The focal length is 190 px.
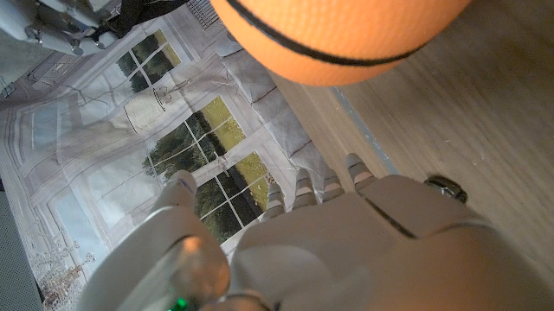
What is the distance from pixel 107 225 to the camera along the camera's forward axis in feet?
1.604

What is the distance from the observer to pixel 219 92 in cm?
58.6

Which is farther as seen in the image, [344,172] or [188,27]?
[188,27]

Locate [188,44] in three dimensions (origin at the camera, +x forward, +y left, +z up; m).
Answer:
(0.643, 0.283, 0.357)

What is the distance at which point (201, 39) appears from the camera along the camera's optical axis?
64.1 cm

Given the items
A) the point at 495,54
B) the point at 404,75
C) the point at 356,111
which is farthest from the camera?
the point at 356,111

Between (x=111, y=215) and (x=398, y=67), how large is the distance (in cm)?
64.1

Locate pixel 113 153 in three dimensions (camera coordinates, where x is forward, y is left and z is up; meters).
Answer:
(0.551, 0.456, 0.019)

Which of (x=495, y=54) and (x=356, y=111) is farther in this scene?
(x=356, y=111)

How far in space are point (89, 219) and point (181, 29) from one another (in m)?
0.599

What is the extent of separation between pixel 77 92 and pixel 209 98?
1.668 ft

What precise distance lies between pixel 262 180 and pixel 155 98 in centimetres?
42.4

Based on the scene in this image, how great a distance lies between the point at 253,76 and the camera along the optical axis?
1.938 ft

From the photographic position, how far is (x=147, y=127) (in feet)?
1.924

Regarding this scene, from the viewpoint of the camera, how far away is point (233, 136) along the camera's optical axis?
553 millimetres

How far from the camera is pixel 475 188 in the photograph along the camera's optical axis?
153 millimetres

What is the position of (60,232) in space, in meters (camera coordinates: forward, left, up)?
(0.523, 0.578, -0.180)

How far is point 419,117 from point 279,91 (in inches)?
17.58

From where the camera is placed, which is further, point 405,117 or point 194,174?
point 194,174

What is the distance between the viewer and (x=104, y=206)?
496 millimetres

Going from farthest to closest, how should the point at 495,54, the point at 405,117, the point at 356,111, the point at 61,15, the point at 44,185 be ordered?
the point at 44,185, the point at 61,15, the point at 356,111, the point at 405,117, the point at 495,54

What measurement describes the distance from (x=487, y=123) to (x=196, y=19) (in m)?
0.789

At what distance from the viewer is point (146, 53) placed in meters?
0.662
